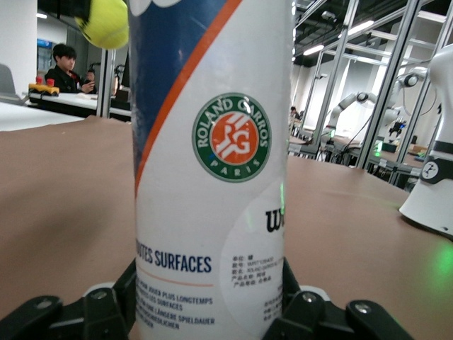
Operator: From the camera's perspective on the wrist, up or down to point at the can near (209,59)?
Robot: Up.
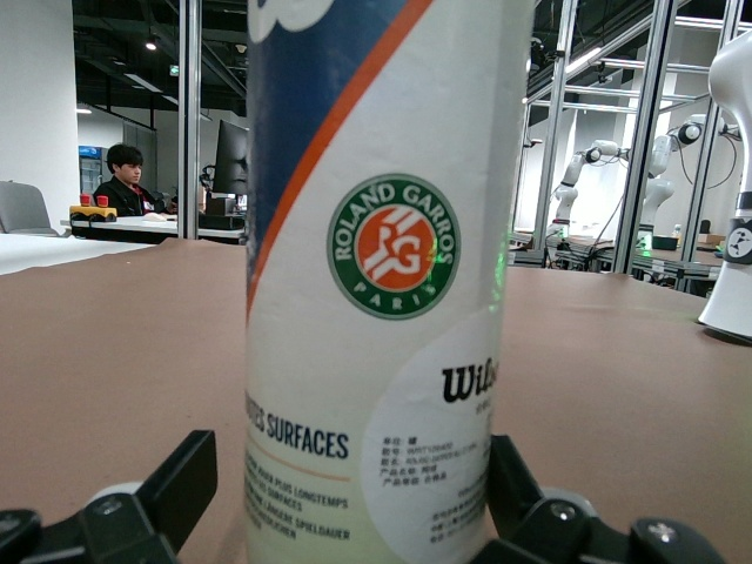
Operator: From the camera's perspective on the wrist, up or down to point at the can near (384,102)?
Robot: Up.
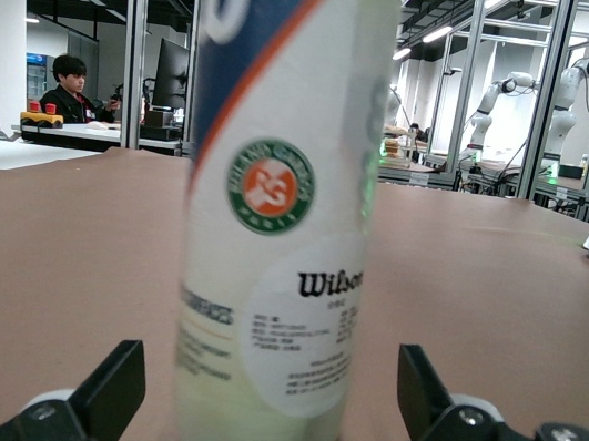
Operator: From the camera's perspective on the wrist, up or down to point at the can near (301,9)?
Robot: Up.
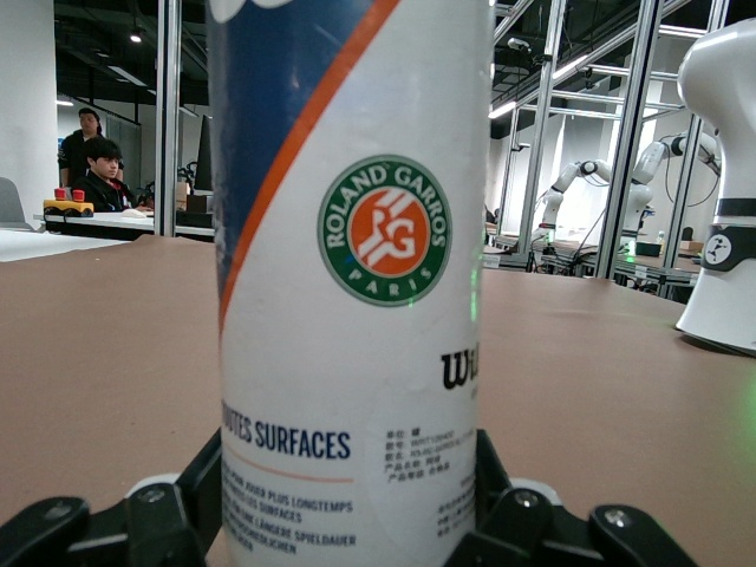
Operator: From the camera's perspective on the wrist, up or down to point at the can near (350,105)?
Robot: Up.
